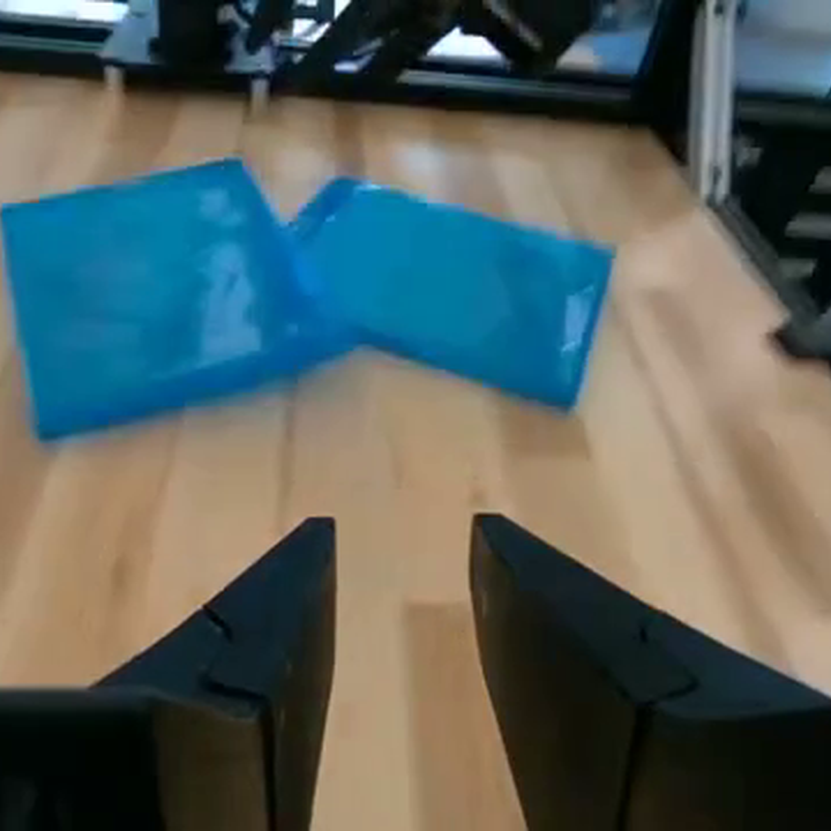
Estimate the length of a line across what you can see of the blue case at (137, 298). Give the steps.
Actual size ≈ 13.5 cm
Edge pixels: (18, 325), (302, 263)
Apparent size = √((302 − 18)² + (325 − 263)²) = 291 px
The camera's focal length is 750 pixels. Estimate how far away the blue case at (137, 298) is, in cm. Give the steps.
Depth = focal length × actual size / apparent size = 750 × 13.5 / 291 = 34.8 cm
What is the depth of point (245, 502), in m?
0.293
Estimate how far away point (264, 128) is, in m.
0.558
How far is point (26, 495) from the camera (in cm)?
28.3
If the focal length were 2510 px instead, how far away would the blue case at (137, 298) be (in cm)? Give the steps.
Depth = focal length × actual size / apparent size = 2510 × 13.5 / 291 = 116.4 cm
